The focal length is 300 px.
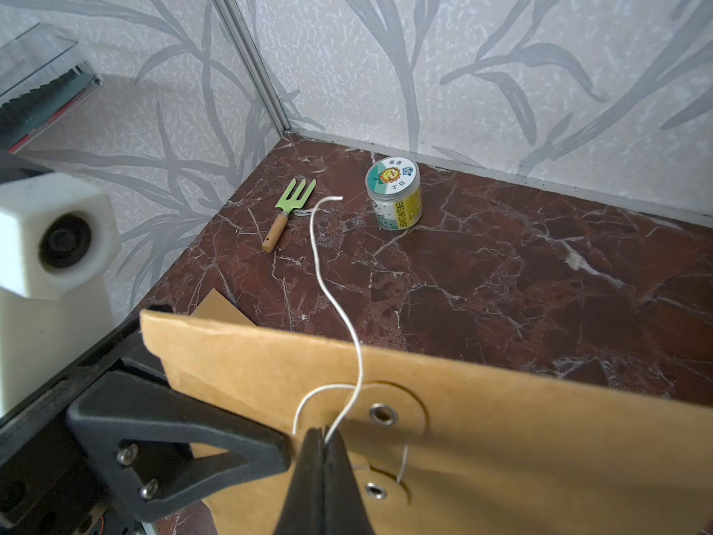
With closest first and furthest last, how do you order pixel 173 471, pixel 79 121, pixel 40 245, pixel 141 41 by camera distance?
pixel 40 245, pixel 173 471, pixel 79 121, pixel 141 41

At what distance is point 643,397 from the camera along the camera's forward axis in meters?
0.080

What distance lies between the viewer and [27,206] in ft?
0.249

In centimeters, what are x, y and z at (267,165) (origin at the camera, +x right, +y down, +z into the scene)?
(-23.0, -24.1, 74.2)

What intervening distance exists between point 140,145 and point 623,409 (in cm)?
75.9

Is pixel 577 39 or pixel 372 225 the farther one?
pixel 372 225

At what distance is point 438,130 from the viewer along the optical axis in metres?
0.586

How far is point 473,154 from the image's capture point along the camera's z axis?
1.912 feet

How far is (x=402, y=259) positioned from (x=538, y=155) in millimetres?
264

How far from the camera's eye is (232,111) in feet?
2.317

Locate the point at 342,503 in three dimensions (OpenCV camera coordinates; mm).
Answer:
(-4, 47, 65)

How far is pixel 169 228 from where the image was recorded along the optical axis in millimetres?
679

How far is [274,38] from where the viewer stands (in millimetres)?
621

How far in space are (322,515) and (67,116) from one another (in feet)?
2.309

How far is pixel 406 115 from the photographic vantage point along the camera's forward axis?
596 mm

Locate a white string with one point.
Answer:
(337, 305)

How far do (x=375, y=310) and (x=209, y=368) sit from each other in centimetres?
38.4

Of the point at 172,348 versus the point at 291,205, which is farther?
the point at 291,205
